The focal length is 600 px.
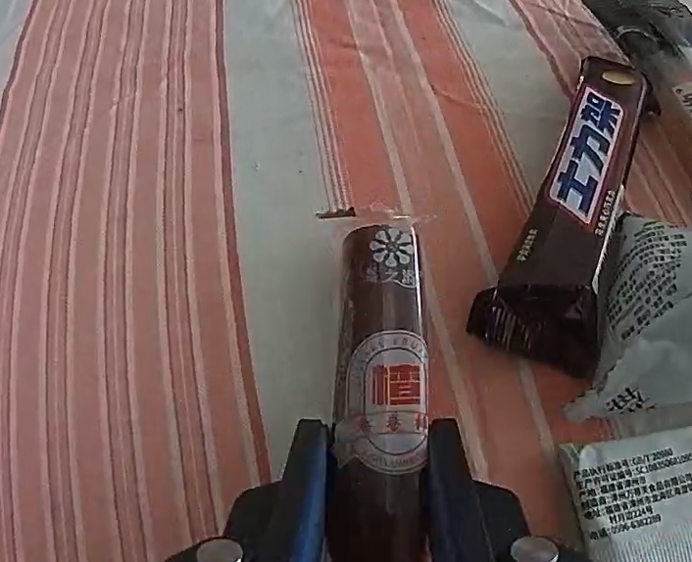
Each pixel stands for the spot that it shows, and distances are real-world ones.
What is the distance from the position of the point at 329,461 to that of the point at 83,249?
0.092 meters

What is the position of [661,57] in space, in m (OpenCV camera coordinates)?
(0.099, -0.071, 0.163)

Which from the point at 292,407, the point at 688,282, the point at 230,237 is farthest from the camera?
the point at 230,237

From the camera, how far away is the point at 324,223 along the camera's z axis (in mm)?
157

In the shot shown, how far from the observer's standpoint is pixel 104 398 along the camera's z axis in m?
0.134

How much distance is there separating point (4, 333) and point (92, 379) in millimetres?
32

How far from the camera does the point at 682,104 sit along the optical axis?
0.505ft

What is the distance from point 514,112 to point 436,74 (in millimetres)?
28

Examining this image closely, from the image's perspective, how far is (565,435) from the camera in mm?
129

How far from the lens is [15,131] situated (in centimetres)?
17.7

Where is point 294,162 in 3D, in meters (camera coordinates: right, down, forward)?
(-0.015, -0.033, 0.167)

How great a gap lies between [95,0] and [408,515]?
221 millimetres

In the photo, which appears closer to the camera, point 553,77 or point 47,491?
point 47,491

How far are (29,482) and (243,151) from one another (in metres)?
0.107

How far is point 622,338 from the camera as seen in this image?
11.8 centimetres

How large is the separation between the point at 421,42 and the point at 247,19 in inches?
2.47

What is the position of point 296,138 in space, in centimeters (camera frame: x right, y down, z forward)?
(-1.4, -4.1, 17.2)

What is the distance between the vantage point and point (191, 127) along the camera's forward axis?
17.4 cm

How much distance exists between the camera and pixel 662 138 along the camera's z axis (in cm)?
17.3

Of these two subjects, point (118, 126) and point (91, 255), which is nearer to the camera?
point (91, 255)

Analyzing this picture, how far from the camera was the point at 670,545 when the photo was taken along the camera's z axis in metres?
0.104

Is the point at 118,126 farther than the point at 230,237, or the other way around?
the point at 118,126

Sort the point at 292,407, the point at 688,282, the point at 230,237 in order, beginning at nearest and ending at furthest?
the point at 688,282 → the point at 292,407 → the point at 230,237
